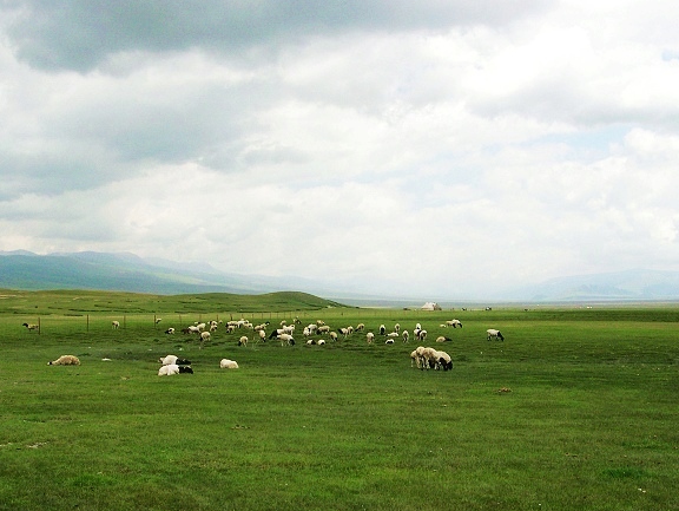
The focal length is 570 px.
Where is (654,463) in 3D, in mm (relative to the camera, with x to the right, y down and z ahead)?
(8566, 5659, 15493)

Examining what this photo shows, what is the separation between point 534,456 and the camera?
51.8ft

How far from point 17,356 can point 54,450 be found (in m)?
30.5

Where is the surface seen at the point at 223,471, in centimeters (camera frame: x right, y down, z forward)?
(-285, 530, 1365)

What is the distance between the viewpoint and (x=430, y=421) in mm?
20251

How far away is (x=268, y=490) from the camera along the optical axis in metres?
12.4

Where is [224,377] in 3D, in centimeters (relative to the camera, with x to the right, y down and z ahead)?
(-647, 684, 3146)

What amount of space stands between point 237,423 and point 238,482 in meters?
6.66

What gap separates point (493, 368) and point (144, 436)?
25736mm

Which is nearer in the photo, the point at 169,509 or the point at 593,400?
the point at 169,509

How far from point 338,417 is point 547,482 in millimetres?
8725

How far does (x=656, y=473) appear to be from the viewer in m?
14.5

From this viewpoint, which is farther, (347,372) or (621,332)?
(621,332)

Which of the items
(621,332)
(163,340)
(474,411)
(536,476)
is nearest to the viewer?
(536,476)

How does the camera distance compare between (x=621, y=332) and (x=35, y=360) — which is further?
(x=621, y=332)

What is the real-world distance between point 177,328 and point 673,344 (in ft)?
183

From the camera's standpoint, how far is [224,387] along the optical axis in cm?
2754

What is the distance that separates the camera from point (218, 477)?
13.2 meters

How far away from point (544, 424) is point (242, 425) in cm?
1058

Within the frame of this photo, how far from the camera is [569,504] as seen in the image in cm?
1210

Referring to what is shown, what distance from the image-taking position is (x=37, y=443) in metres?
15.7

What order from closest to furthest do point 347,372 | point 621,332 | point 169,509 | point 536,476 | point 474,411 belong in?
point 169,509 < point 536,476 < point 474,411 < point 347,372 < point 621,332

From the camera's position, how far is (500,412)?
72.4ft
